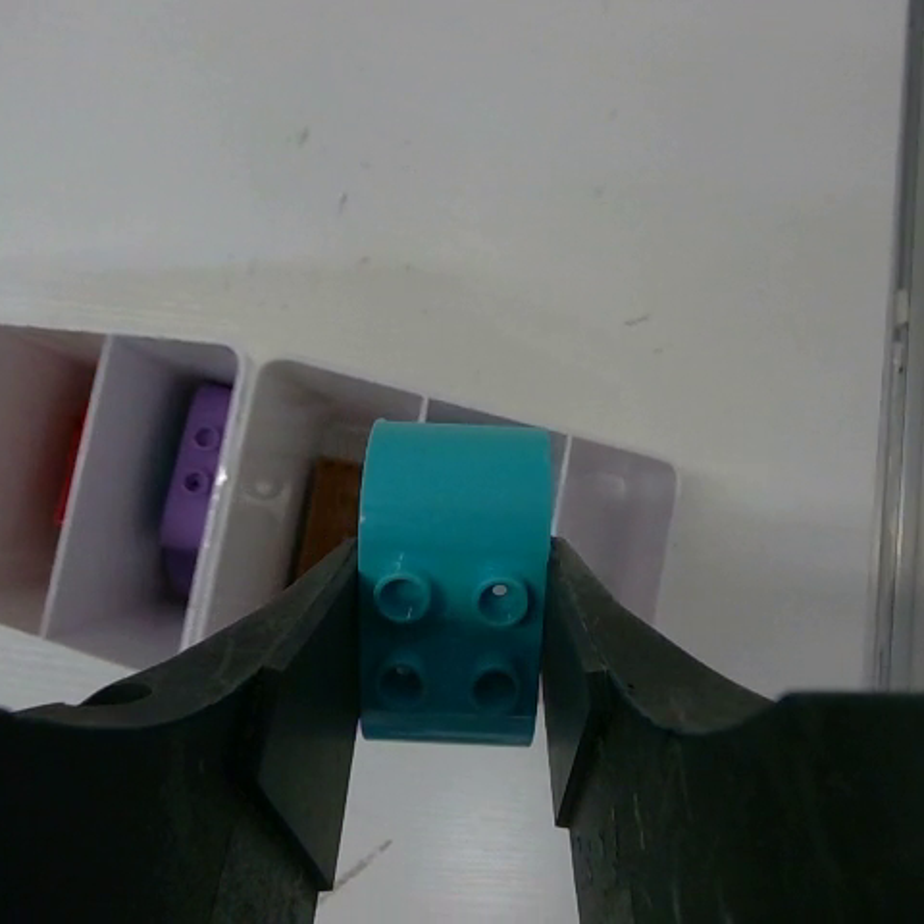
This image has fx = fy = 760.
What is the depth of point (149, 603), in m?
0.273
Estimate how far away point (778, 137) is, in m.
0.370
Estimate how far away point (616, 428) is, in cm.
35.4
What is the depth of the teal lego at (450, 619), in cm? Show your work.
True span ≈ 5.5 cm
Opposite edges: (445, 739), (460, 426)
Apparent span = sqrt((460 - 445)^2 + (739 - 426)^2) = 313 px
Depth = focal length * true span / apparent span = 760 * 5.5 / 313 = 13.4 cm
